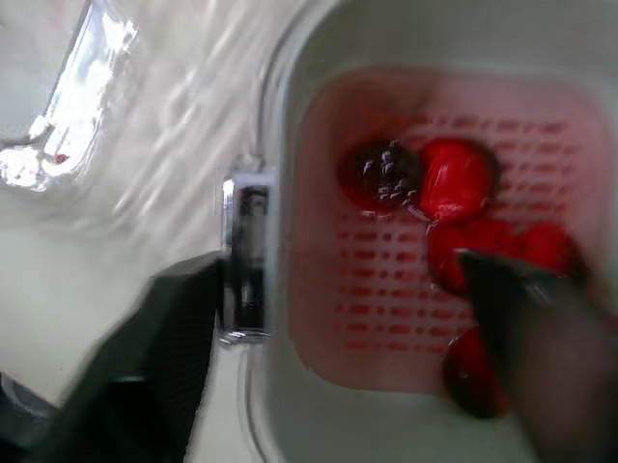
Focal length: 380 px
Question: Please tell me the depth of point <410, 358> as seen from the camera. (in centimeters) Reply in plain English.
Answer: Point <410, 358> lies at roughly 15.8 centimeters from the camera.

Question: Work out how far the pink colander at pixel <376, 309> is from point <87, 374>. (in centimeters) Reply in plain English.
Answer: The estimated distance from point <87, 374> to the pink colander at pixel <376, 309> is 11.6 centimeters.

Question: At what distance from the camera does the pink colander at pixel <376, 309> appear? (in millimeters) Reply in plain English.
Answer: The pink colander at pixel <376, 309> sits 156 millimeters from the camera.

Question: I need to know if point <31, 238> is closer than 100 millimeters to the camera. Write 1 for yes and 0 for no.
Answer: 0

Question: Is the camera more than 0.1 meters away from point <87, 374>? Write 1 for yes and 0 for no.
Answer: 0

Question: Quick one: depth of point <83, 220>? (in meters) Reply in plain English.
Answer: The camera is separated from point <83, 220> by 0.166 meters.

